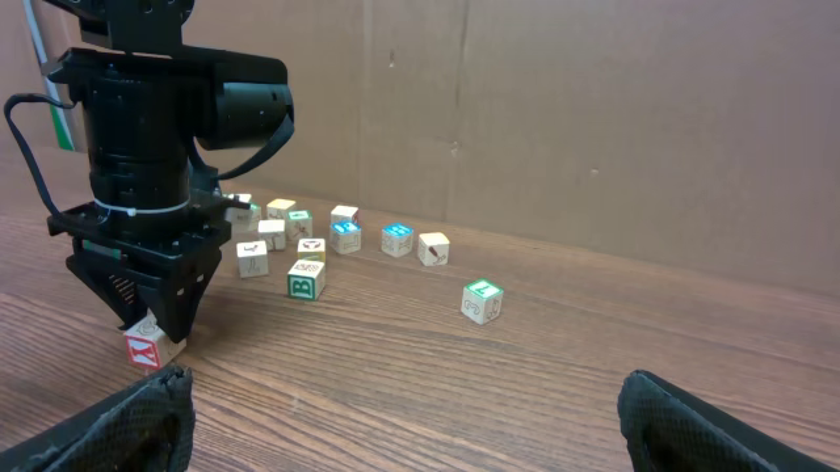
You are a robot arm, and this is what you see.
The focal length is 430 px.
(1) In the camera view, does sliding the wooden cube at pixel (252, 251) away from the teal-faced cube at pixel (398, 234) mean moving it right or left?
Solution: left
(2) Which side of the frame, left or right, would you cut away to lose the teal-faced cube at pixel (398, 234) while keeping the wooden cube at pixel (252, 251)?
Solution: right
